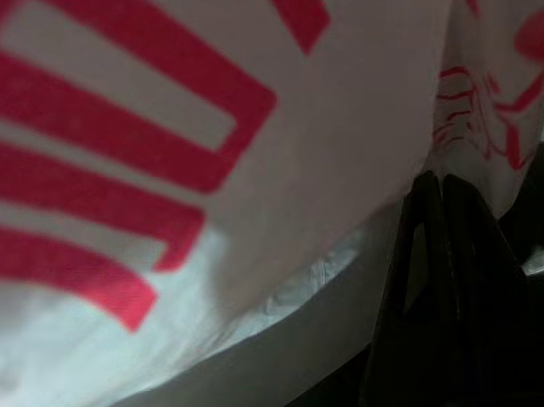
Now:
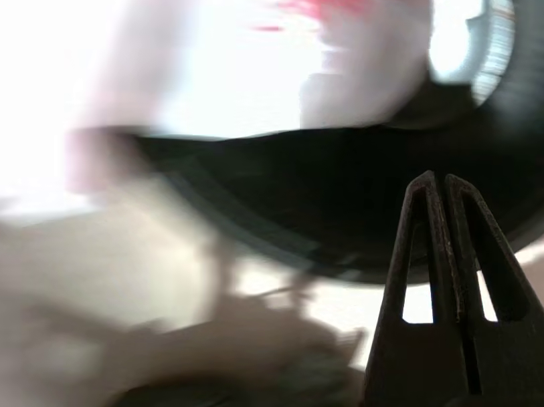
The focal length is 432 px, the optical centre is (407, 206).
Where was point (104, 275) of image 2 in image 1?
out of view
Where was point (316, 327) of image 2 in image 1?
out of view
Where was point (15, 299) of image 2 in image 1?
out of view
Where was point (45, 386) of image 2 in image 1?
out of view
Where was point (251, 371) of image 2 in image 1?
out of view
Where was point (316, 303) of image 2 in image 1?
out of view
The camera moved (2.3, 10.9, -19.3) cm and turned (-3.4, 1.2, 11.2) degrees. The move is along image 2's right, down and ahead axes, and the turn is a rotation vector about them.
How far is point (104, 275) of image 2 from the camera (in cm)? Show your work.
In image 1: out of view, so can't triangulate
Estimated depth ≈ 55.7 cm
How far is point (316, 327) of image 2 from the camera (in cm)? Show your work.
In image 1: out of view, so can't triangulate
Estimated depth ≈ 54.8 cm
